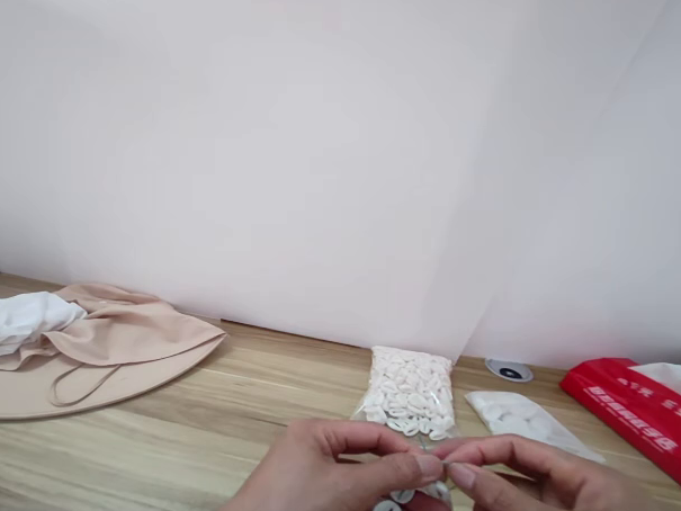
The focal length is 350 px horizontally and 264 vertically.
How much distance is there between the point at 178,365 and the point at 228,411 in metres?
0.097

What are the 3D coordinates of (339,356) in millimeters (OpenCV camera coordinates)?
(-6, 186, 493)

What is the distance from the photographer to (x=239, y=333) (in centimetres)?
51.6

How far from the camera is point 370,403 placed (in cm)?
39.5

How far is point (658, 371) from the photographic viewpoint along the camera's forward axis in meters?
0.447

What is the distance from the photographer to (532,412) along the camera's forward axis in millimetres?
424

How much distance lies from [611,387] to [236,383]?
1.451 ft

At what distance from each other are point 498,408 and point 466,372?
0.089 metres

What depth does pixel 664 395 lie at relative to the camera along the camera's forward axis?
42.9 cm

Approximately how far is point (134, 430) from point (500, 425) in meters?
0.385

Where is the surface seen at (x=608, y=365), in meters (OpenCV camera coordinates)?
(0.323, 0.179, 0.484)

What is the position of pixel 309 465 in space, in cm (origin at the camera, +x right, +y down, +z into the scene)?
(-1.7, 14.0, 17.5)

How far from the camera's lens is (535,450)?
8.21 inches

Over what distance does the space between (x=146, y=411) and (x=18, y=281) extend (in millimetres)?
451

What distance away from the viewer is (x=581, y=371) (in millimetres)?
489

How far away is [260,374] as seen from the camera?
432 mm

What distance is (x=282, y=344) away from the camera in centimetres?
50.5

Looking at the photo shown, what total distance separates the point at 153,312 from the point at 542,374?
0.552m
